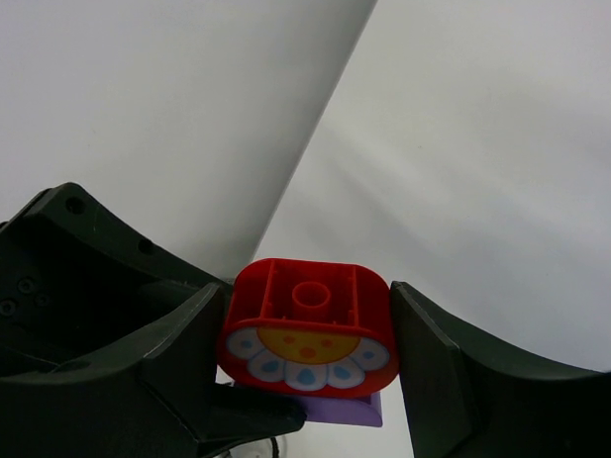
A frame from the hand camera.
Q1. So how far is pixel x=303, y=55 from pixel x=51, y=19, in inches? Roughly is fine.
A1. About 11 inches.

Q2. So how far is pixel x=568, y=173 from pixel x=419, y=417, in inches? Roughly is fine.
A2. About 9 inches.

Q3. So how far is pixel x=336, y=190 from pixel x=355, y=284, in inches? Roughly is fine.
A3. About 13 inches.

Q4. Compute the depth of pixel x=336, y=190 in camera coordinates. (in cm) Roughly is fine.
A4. About 45 centimetres.

